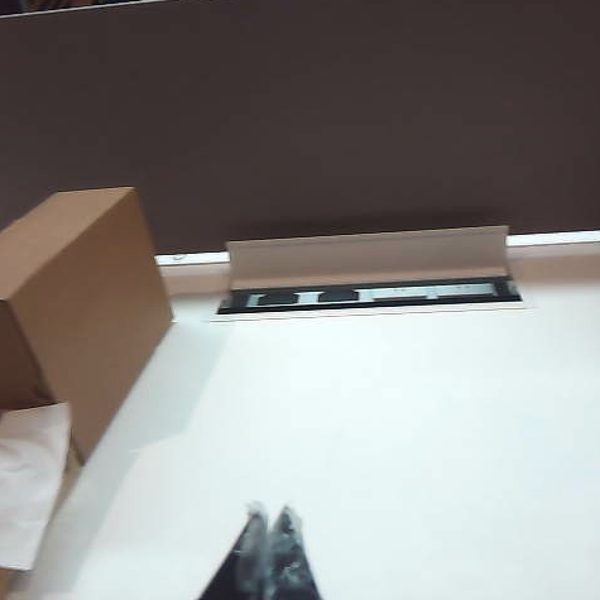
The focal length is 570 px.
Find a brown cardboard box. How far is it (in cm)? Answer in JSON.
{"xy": [56, 315], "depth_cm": 47.6}
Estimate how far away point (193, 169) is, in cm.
75.4
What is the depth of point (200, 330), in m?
0.689
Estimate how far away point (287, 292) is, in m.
0.752
